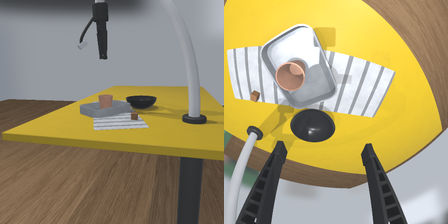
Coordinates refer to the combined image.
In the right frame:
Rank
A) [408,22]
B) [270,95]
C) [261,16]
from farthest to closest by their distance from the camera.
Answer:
[408,22], [270,95], [261,16]

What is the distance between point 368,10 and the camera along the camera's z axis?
0.610ft

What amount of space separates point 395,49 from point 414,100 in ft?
0.82

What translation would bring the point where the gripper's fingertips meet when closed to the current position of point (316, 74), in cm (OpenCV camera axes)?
(-4.5, -14.4, 19.2)

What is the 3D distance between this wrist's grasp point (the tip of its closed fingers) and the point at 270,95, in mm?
318

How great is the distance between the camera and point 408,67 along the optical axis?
0.974ft

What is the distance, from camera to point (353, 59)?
0.901 feet

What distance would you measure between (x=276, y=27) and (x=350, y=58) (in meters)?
0.22

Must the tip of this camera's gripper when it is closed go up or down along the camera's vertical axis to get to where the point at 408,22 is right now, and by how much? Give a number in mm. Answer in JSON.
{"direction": "up", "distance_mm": 1050}

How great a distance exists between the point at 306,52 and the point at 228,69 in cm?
30.4

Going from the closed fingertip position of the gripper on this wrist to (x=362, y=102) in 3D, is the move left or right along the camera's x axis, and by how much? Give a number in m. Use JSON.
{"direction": "right", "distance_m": 0.102}

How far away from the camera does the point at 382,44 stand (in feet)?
0.82

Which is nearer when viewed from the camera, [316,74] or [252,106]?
[316,74]

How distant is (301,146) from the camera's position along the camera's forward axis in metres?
0.51

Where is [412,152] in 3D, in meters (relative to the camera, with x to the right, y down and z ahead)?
(0.704, 0.359, 0.757)

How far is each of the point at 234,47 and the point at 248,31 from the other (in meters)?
0.08

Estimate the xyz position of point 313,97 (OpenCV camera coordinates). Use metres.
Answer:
(-0.071, -0.047, 0.337)

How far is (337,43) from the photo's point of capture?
0.800 feet

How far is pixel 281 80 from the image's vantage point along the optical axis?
0.23 m

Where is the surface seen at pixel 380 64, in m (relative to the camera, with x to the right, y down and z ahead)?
(0.137, -0.145, 0.289)

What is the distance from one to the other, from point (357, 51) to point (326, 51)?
0.08 m

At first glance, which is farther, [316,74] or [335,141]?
[335,141]

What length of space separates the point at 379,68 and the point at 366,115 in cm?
18.6

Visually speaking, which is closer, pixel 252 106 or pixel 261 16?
pixel 261 16

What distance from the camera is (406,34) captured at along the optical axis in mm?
826

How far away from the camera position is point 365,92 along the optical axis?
1.138ft

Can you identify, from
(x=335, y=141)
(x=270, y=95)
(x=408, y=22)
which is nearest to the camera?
(x=270, y=95)
